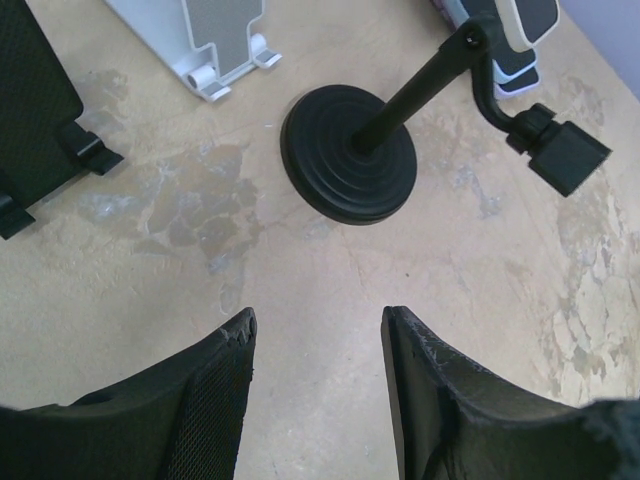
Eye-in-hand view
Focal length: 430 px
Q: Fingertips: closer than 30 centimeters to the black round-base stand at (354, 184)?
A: yes
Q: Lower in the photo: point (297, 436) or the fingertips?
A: point (297, 436)
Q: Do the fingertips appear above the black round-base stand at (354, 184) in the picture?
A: no
